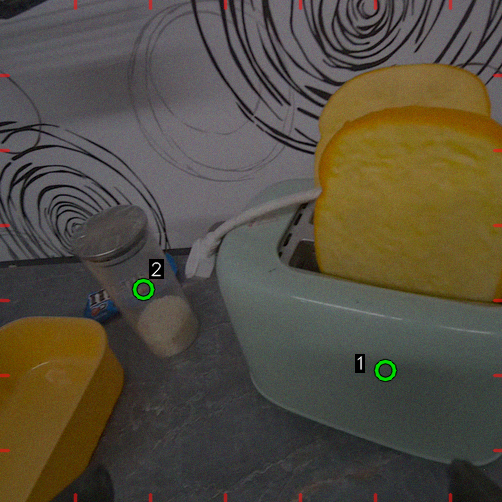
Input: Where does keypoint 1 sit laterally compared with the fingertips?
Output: Lining my fingers up with keypoint 1 takes a sideways move of 65 mm right.
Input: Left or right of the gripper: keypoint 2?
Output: Measured against the claw, keypoint 2 lies left.
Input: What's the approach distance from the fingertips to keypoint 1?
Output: The fingertips would draw level with keypoint 1 after a forward move of 107 mm.
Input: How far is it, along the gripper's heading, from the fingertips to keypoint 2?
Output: Ignoring sideways offset, keypoint 2 is ahead of the fingertips along the gripper's pointing direction by 228 mm.
